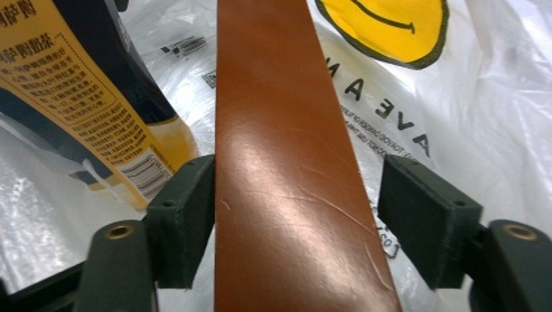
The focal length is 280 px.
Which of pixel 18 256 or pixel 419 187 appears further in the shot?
pixel 18 256

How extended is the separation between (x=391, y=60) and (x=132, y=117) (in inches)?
5.86

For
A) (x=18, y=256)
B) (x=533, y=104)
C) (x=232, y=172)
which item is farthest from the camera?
(x=533, y=104)

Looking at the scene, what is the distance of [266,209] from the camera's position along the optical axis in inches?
3.11

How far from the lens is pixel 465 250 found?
0.068m

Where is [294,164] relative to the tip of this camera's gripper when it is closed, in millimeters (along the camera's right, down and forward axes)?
(-3, -4, -26)

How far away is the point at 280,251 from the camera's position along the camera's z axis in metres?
0.073

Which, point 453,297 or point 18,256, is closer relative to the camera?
point 453,297

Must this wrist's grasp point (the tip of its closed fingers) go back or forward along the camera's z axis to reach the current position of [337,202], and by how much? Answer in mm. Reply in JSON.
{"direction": "back", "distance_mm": 33}

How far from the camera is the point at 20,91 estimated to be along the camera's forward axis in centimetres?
7.6

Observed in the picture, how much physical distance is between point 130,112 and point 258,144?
0.052m

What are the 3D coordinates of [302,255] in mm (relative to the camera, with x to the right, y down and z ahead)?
(7, 26, 72)

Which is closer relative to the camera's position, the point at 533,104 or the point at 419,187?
the point at 419,187

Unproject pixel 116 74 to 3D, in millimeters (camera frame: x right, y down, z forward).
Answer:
(-53, -27, 94)

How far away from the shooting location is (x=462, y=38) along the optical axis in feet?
0.677

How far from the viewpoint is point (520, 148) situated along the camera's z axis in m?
0.155

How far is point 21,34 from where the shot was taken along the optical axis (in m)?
0.065

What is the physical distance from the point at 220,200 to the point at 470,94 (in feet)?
0.583

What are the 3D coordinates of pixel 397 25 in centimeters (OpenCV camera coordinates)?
(6.9, -7.3, 15.8)

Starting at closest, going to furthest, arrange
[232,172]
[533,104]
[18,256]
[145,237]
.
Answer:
[145,237] → [232,172] → [18,256] → [533,104]

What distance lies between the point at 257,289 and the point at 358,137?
0.112m

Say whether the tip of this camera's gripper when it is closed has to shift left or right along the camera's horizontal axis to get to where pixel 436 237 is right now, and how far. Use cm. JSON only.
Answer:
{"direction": "right", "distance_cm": 3.2}

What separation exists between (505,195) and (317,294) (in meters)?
0.128

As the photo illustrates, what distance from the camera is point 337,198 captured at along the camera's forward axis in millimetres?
80

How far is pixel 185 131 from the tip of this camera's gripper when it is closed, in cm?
6.5

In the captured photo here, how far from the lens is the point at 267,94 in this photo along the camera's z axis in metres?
0.101

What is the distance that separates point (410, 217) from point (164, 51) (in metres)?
0.191
